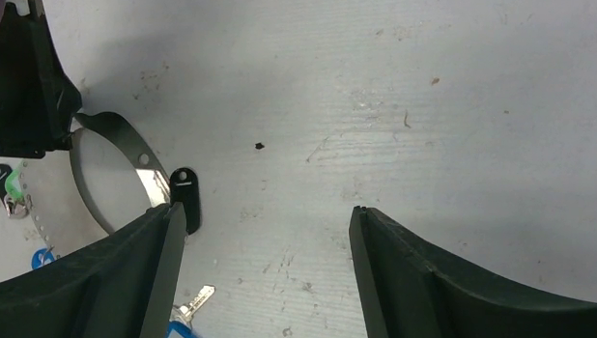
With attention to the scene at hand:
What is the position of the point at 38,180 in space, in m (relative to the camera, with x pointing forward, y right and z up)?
(0.345, -0.223, -0.010)

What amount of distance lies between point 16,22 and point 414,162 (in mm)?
232

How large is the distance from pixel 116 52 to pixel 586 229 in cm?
33.6

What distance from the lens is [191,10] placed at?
304 mm

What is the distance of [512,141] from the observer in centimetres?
24.2

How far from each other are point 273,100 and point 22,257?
262 mm

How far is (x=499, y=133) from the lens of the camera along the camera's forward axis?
0.24 meters

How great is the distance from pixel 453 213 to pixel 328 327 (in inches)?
4.14

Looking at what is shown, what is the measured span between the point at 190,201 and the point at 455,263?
0.24 meters

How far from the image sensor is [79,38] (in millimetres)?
335

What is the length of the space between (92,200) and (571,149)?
329 millimetres

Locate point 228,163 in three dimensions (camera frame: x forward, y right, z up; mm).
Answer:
(293, -49, 4)

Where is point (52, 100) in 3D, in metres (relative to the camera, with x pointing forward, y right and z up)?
(0.232, -0.142, 0.039)

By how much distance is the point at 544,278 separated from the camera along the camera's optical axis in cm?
23.7

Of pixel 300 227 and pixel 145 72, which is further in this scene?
pixel 145 72

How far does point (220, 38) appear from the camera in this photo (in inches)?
11.66

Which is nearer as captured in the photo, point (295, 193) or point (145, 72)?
point (295, 193)

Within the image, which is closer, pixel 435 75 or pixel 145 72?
pixel 435 75

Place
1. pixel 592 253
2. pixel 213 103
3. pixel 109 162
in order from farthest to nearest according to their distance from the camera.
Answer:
pixel 109 162 > pixel 213 103 > pixel 592 253

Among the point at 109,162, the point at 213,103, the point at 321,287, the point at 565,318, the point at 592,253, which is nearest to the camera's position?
the point at 565,318

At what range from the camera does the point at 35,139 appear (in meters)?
0.24

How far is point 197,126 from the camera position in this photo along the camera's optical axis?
0.986 ft

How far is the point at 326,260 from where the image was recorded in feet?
0.89
